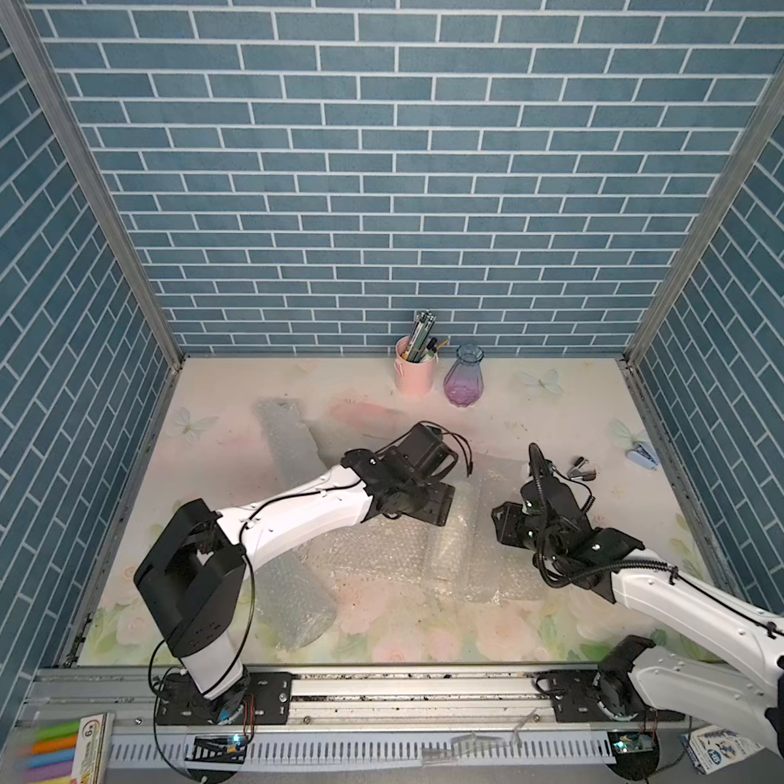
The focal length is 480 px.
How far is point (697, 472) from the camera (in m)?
1.031
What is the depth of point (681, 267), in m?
1.049
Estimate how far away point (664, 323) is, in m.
1.159
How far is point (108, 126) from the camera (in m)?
0.847
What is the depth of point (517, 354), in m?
1.286
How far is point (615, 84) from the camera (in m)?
0.805
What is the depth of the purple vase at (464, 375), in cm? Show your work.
Real span ≈ 15.5 cm
Opposite edges: (464, 342), (464, 408)
Span in the image = 408 − 342 = 66 px
Distance = focal length × real span / span in the image = 480 × 15.5 / 66 = 112.7 cm
